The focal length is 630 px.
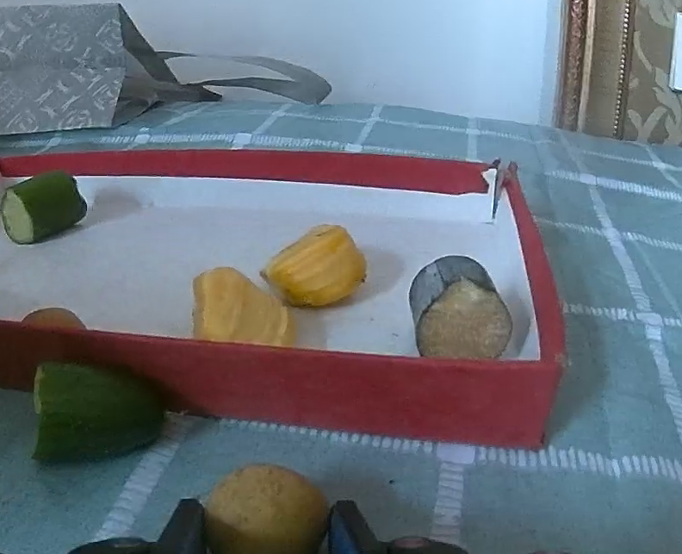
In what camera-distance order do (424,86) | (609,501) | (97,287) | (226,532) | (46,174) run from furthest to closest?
(424,86) > (46,174) > (97,287) > (609,501) > (226,532)

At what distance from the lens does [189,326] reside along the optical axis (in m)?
0.26

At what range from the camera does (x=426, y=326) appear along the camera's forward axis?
0.22 metres

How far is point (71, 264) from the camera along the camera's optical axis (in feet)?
0.99

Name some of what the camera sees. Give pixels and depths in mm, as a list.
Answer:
- small yellow-brown fruit (267, 514): 128 mm
- tray (287, 381): 195 mm

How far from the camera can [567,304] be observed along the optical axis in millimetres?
291

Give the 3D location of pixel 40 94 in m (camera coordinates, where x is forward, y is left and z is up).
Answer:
(0.530, 0.269, 0.176)

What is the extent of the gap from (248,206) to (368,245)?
81mm

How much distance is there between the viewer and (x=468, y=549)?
16.3 cm

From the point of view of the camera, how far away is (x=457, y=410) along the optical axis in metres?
0.19

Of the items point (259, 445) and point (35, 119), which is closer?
point (259, 445)

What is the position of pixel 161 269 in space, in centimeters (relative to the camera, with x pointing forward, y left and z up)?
(29.9, 8.5, 0.5)

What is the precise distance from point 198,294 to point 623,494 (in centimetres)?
16.5

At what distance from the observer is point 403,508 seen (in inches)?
6.96

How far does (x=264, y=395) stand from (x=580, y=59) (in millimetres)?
596

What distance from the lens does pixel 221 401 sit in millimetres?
202

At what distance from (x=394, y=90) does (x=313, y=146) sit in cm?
33.8
